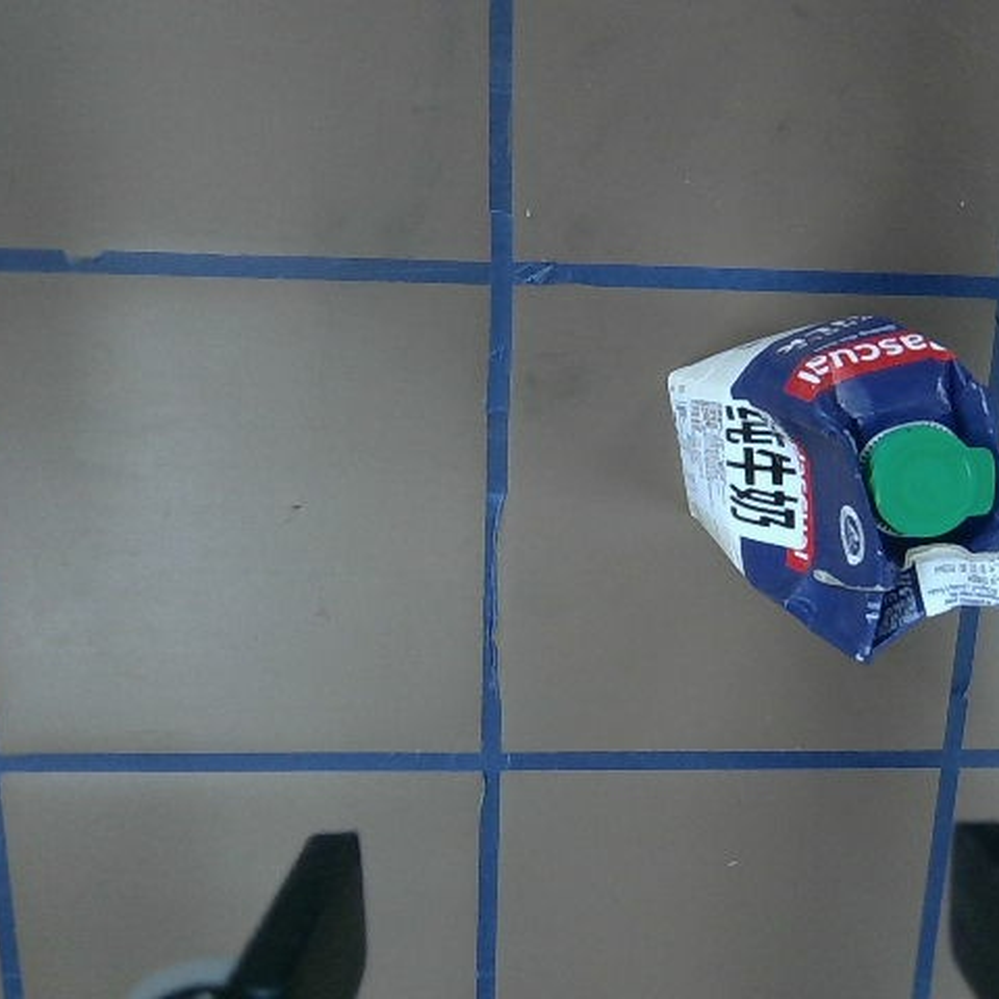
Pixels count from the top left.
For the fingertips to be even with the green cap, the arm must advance one hundred twelve millimetres.
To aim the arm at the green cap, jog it eighty-five millimetres right and fifty-three millimetres up.
